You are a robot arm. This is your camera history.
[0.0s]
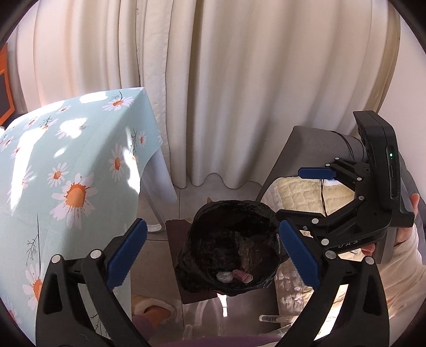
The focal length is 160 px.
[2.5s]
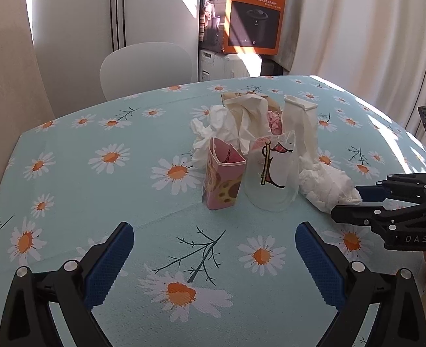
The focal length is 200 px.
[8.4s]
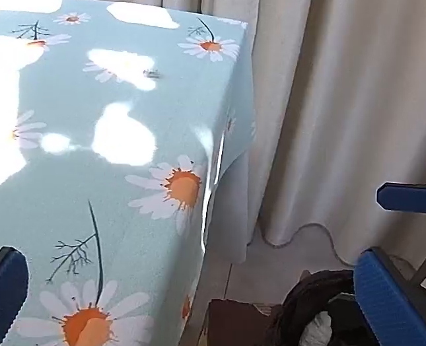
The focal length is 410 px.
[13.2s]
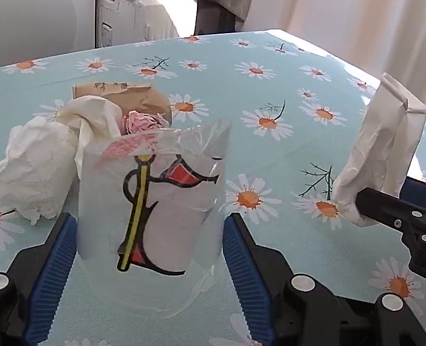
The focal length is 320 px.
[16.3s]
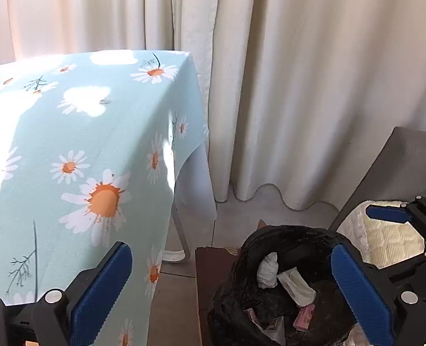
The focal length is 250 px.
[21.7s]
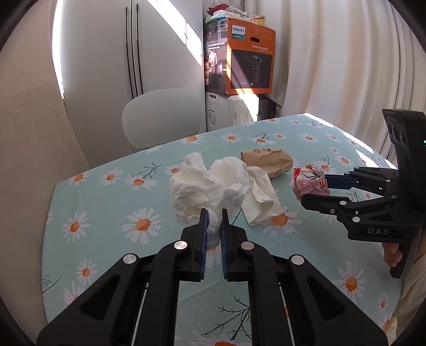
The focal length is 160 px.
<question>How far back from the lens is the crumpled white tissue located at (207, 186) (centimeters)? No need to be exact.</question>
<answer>12</answer>
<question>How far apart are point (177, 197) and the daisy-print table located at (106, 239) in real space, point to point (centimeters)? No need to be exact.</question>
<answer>16</answer>
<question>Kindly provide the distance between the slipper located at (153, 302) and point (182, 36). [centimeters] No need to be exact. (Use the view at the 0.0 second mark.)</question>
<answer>106</answer>
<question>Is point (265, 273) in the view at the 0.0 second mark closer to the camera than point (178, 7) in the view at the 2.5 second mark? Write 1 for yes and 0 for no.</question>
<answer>1</answer>
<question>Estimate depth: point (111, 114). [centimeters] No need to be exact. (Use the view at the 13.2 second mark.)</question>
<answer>22</answer>
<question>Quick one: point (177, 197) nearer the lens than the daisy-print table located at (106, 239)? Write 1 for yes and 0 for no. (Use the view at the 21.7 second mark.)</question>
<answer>1</answer>
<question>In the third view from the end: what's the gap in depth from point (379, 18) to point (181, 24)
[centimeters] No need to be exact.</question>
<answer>29</answer>
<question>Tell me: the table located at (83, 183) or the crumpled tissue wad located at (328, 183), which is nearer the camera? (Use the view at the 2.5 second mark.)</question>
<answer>crumpled tissue wad</answer>
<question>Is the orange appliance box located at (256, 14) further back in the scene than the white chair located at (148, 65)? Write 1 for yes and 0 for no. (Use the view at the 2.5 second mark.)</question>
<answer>1</answer>
